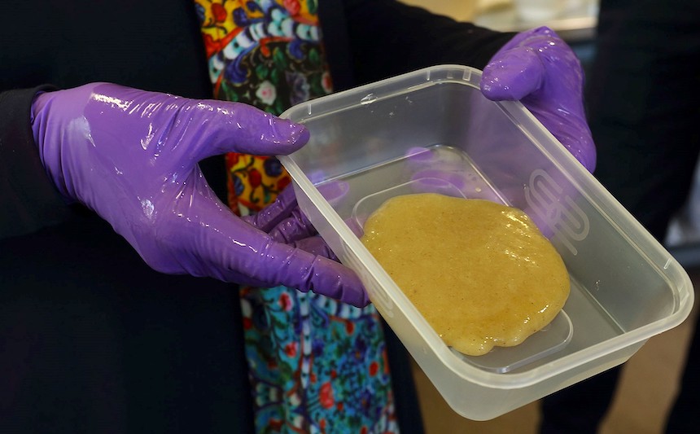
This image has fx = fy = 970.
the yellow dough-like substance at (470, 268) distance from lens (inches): 17.2
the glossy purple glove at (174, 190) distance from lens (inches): 16.0
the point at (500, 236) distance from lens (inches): 17.7
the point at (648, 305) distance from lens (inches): 16.3
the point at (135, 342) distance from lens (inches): 17.5
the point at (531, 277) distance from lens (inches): 17.0
